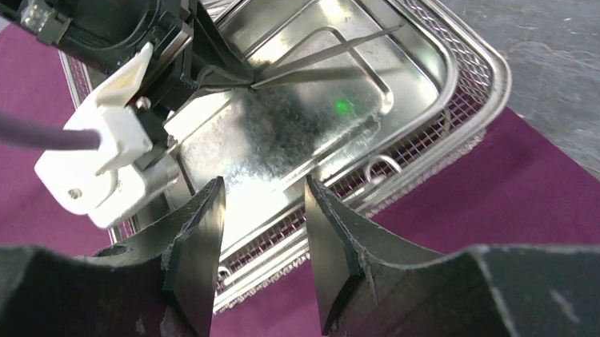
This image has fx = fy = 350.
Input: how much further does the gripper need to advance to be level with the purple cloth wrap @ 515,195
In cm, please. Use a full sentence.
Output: The axial distance from the jaws to the purple cloth wrap @ 515,195 is 2 cm.
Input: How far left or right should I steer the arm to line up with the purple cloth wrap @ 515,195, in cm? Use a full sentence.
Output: Centering the tool tip on the purple cloth wrap @ 515,195 calls for a sideways translation of 14 cm to the right.
